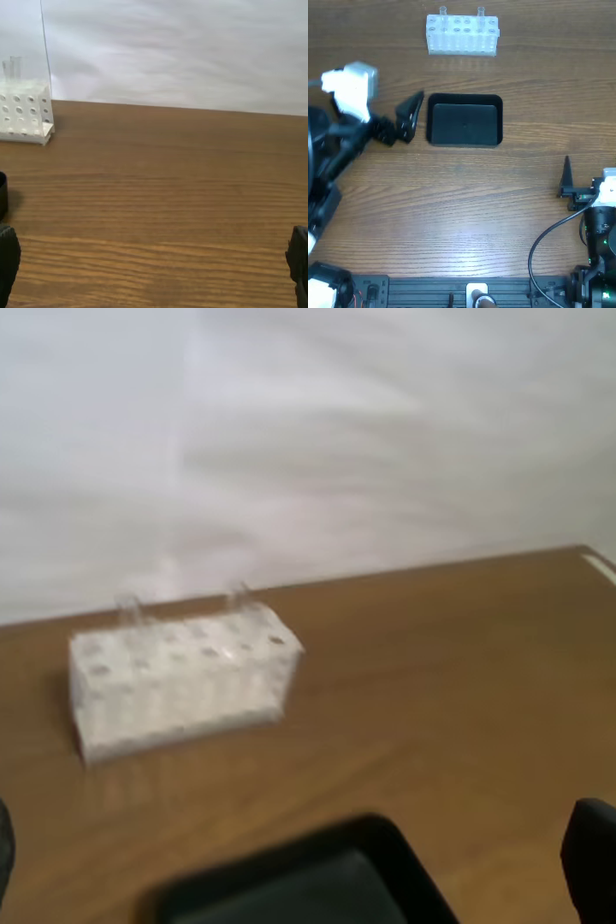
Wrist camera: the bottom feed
estimated width of the rack at x=184, y=679 (mm)	106
the rack at x=184, y=679 major axis length (mm)	190
